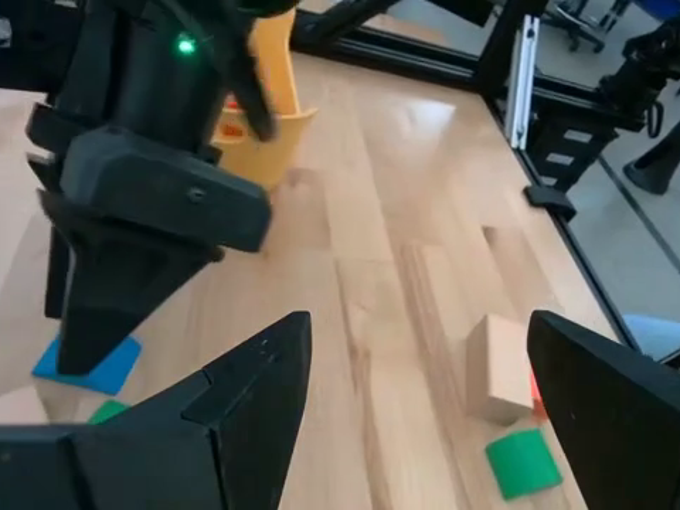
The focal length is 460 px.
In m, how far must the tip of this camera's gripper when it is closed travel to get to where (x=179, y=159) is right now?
0.081

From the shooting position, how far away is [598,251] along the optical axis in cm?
186.2

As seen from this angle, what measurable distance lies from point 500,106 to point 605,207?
6.202ft

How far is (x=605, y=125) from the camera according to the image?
2.062ft

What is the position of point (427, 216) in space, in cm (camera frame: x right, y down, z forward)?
(7.5, -3.3, 38.8)

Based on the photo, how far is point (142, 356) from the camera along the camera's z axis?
246 millimetres

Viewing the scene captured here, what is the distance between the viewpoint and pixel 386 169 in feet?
1.360

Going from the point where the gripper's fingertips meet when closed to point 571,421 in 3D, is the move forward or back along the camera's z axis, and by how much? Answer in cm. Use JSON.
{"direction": "back", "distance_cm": 2.4}

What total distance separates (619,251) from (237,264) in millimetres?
2055

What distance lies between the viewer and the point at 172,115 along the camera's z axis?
0.572 feet

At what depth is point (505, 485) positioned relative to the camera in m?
0.244

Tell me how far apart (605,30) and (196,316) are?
4433mm

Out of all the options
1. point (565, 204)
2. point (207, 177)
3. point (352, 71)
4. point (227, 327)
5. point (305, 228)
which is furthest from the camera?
point (352, 71)

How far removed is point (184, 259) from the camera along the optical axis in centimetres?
17.9

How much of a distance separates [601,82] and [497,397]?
611mm

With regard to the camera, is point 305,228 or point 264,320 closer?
point 264,320

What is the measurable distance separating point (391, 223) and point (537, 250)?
0.140 meters

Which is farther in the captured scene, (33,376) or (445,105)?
(445,105)

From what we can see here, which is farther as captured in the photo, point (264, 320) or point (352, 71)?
point (352, 71)

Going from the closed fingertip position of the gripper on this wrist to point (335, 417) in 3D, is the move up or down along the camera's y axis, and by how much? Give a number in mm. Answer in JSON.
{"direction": "down", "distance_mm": 68}

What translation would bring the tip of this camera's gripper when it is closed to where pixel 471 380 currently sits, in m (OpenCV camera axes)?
(0.064, 0.059, 0.175)

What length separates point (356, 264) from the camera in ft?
1.077

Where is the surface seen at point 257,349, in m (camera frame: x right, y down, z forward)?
(-0.015, 0.017, 0.085)

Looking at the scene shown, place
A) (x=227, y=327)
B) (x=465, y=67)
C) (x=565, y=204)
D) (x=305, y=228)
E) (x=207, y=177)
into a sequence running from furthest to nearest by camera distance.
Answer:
(x=465, y=67), (x=565, y=204), (x=305, y=228), (x=227, y=327), (x=207, y=177)

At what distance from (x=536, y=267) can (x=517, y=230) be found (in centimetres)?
4.3

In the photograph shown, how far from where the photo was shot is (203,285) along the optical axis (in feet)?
0.935

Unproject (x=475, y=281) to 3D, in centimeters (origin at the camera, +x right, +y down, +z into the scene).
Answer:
(10.6, 2.0, 35.1)
